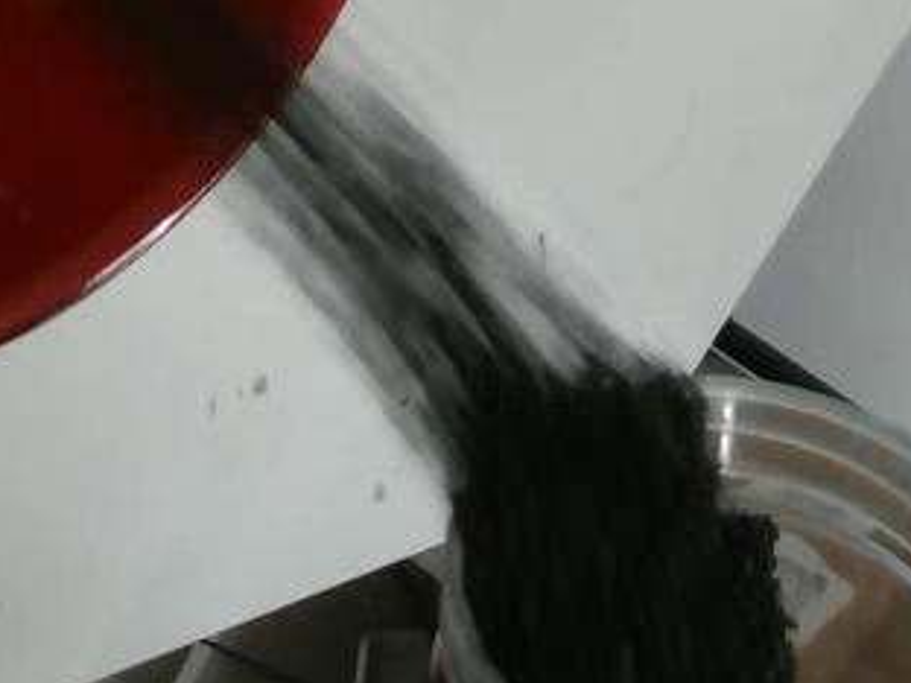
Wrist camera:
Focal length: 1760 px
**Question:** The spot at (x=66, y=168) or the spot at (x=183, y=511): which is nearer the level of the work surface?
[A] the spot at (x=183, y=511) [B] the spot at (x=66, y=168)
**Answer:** A

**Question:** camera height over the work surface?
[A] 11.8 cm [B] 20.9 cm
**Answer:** B

